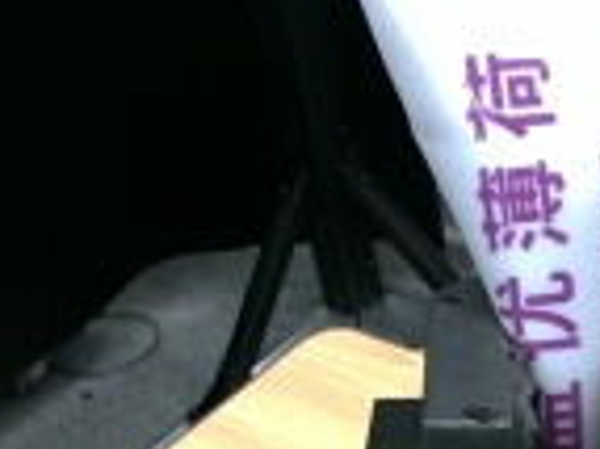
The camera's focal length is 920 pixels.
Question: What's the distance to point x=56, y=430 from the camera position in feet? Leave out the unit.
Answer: 5.4

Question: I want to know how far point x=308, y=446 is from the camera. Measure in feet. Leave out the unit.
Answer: 1.6

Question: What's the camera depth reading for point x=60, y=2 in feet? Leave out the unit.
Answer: 5.0

